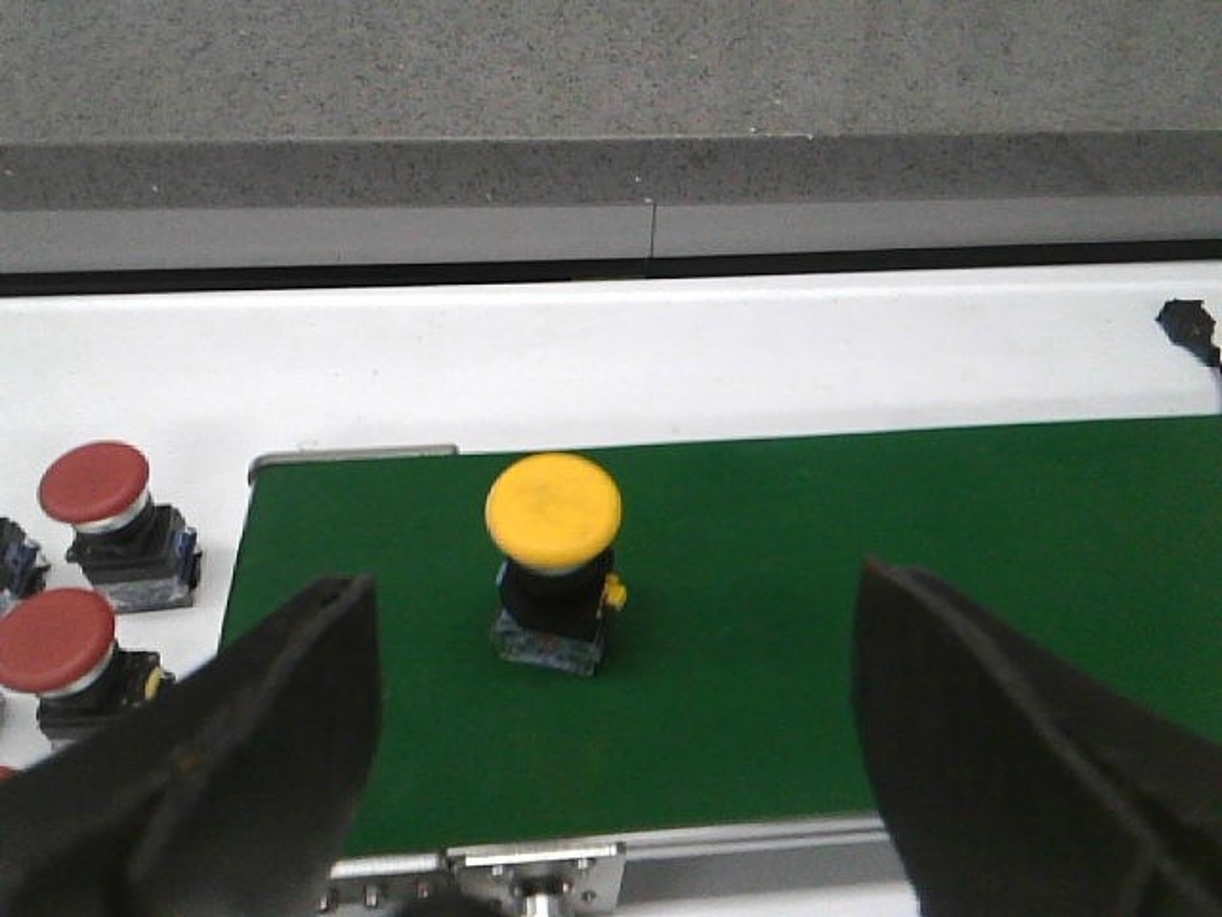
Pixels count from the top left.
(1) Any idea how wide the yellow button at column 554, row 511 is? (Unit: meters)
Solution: ~0.038 meters
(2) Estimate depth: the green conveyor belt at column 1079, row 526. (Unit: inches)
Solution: ~13.8 inches
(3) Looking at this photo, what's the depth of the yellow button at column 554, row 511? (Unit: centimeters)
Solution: ~25.9 centimeters
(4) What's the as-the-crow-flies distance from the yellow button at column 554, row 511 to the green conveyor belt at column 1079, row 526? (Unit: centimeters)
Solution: ~21.0 centimeters
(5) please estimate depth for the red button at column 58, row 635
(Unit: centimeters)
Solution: ~30.3 centimeters
